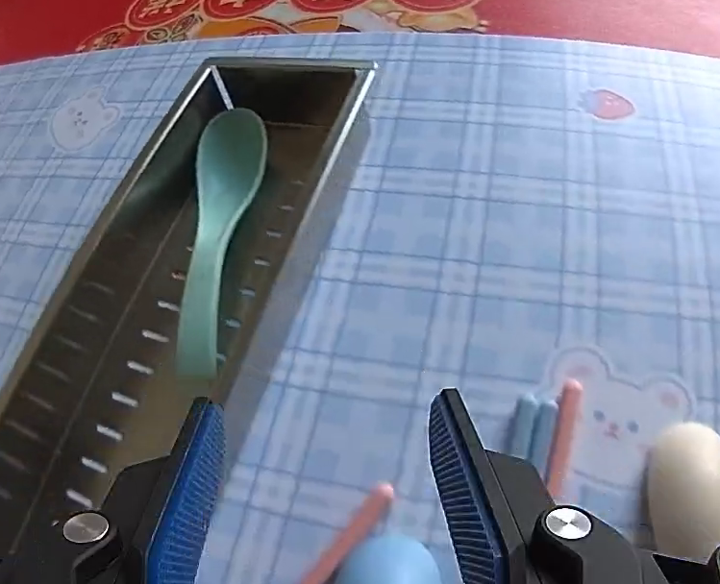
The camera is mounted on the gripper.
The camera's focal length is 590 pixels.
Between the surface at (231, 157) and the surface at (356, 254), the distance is 82 mm.
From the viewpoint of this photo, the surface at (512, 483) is 91 mm away.
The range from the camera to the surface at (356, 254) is 259 mm.
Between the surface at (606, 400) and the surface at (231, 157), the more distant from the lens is the surface at (231, 157).
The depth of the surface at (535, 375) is 217 mm.
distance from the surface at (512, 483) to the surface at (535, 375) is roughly 133 mm
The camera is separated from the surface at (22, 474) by 212 mm.
